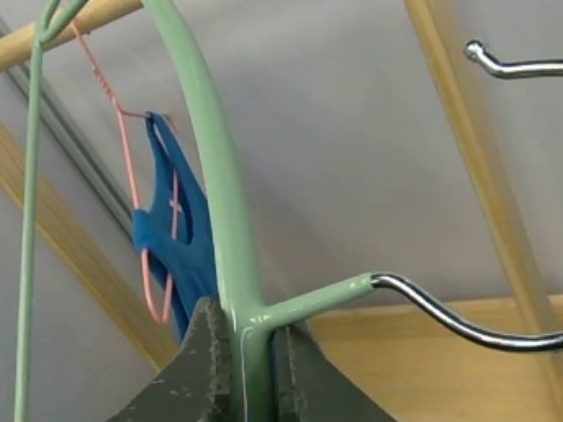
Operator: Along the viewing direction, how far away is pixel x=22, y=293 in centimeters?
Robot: 74.7
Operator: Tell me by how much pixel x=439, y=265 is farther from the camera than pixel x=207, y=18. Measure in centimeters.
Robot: 10.8
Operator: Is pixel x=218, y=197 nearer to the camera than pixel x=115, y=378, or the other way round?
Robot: pixel x=218, y=197
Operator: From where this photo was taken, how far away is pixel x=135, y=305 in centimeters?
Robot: 86.7
